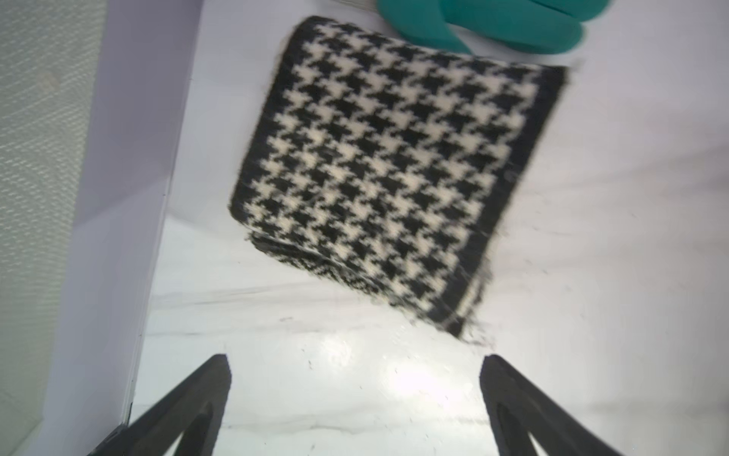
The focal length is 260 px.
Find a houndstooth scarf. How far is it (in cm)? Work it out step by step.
Pixel: (398, 130)
Opposite edges: (264, 106), (507, 200)
Span in pixels = sqrt((507 - 264)^2 + (200 - 106)^2) = 261 px
Actual span ≈ 19.7 cm
Depth = focal length * actual span / span in pixels = 260 * 19.7 / 261 = 19.6 cm
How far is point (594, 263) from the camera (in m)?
0.207
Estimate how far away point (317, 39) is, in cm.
20.2
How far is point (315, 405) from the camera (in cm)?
25.8
